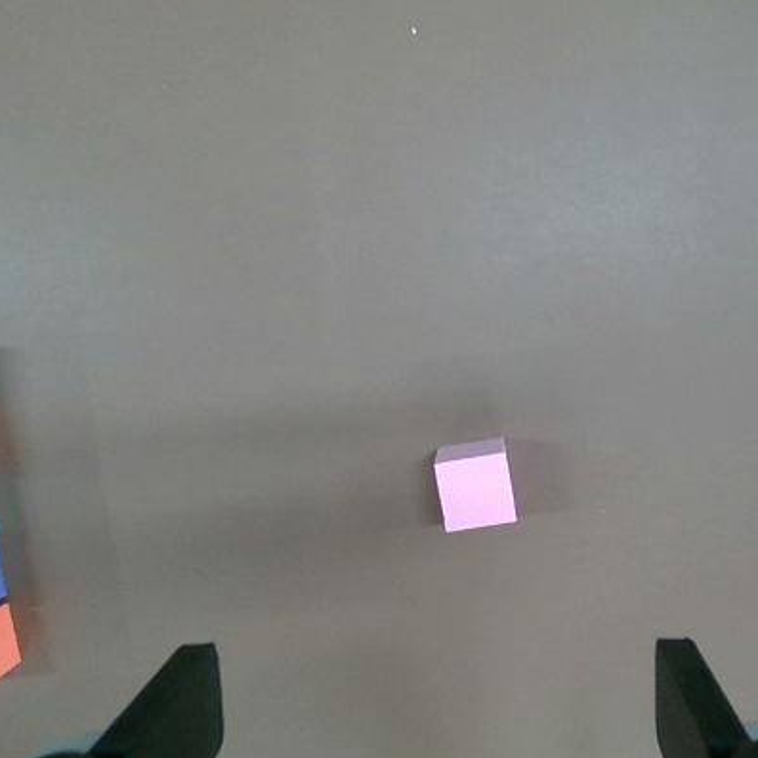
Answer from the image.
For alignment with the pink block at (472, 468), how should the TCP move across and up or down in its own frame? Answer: 2mm to the right, then 61mm down.
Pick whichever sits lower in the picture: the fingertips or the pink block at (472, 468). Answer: The fingertips.
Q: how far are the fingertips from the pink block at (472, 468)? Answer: 445mm.
